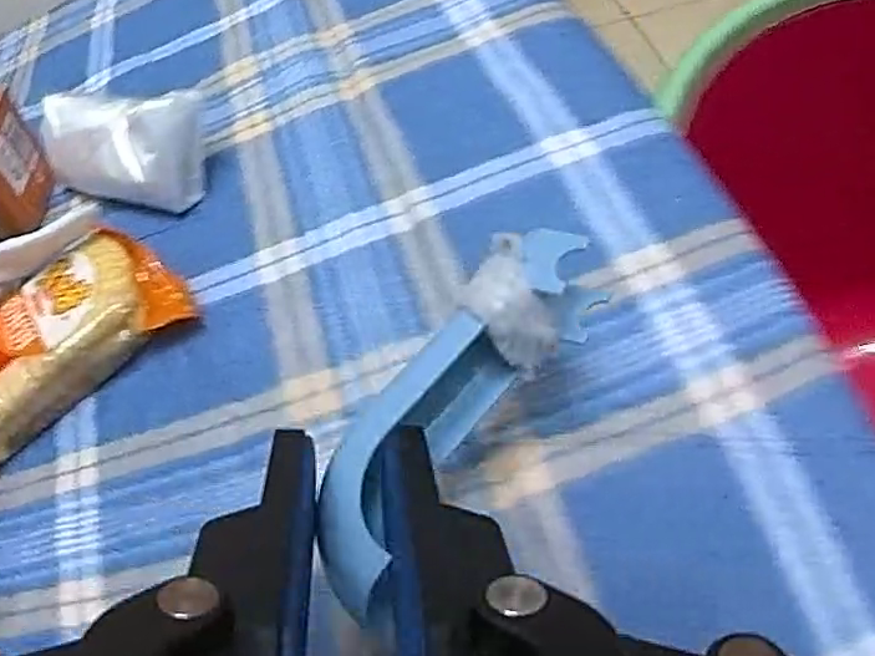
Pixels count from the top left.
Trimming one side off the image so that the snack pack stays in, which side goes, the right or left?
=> right
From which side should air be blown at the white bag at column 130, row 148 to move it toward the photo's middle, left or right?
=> left
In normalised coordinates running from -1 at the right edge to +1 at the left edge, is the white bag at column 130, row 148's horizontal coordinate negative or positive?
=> positive
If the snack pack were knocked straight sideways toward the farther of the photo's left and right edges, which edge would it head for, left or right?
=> right
